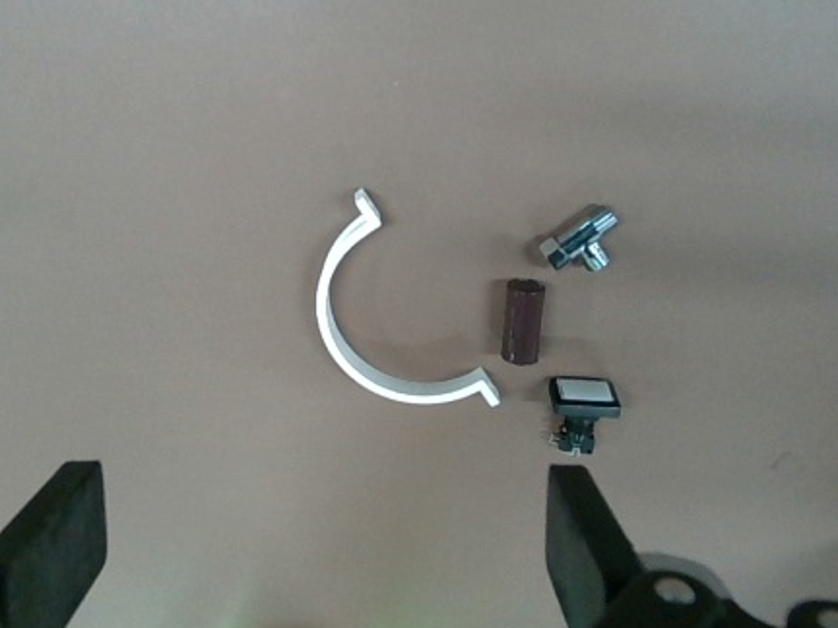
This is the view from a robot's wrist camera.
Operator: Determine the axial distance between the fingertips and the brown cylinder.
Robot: In the pointing direction, the distance still to close between the jaws and the brown cylinder is 39.6 centimetres.
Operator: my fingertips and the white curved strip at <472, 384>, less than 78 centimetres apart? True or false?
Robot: true
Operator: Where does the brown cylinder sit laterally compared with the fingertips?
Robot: For the fingers to line up with the brown cylinder, the hand should shift 12.3 centimetres right.
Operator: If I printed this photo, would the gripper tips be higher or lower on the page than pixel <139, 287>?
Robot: The gripper tips are lower in the photo.
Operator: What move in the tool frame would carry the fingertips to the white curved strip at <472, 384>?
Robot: The TCP reaches the white curved strip at <472, 384> after a tool-frame translation of 8.7 centimetres right, 10.1 centimetres down and 41.7 centimetres forward.
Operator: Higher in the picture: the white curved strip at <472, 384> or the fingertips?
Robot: In the picture, the white curved strip at <472, 384> appears higher than the fingertips.
